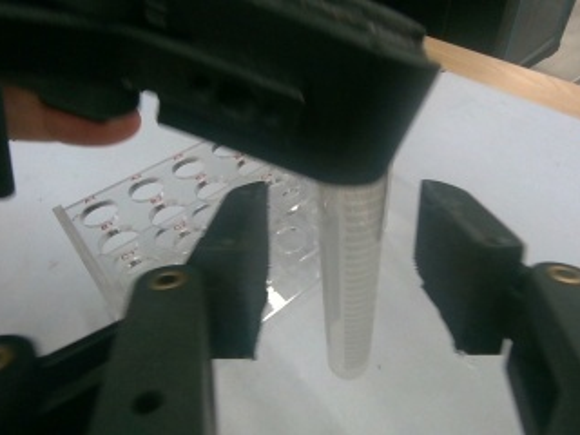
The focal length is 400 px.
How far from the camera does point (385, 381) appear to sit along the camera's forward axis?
0.188m

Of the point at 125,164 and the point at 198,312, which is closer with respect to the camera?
the point at 198,312

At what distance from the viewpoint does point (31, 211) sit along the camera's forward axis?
0.987ft

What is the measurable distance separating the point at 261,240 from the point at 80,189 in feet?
0.888

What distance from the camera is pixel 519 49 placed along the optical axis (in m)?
1.457

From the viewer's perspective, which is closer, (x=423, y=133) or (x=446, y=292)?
(x=446, y=292)

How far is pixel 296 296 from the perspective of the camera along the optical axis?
0.742 ft

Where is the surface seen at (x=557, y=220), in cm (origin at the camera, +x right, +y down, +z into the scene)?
(17.5, 0.2, 24.6)

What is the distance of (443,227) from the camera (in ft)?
0.284

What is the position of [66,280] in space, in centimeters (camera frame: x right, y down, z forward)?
(-13.9, 3.9, 25.3)

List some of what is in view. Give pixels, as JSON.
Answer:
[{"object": "clear plastic rack", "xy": [138, 225]}]

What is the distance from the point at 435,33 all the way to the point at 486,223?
140.8 centimetres

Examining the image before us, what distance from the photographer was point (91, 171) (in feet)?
1.080

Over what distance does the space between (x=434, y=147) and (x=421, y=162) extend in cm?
2.3

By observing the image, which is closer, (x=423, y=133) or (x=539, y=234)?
(x=539, y=234)

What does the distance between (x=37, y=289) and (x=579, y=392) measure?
279 mm

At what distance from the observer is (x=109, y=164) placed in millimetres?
334

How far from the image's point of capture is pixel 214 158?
0.213m
